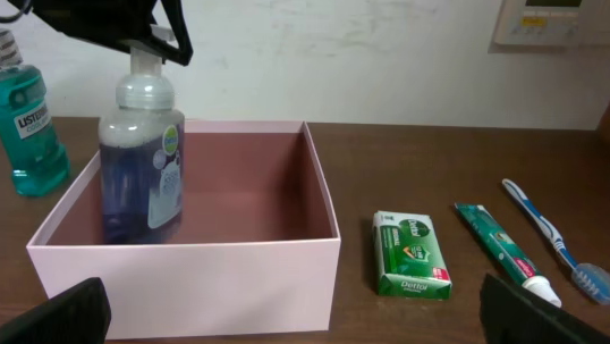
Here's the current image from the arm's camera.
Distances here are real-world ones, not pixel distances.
Distance (pixel column 254, row 248, pixel column 503, row 257): 246 mm.
pixel column 254, row 248 depth: 227 mm.
pixel column 503, row 257 depth: 346 mm.
pixel column 602, row 143 vs pixel column 172, row 34 depth delta: 348 mm.
pixel column 37, row 118 range from camera: 378 mm.
pixel column 551, row 288 depth: 309 mm.
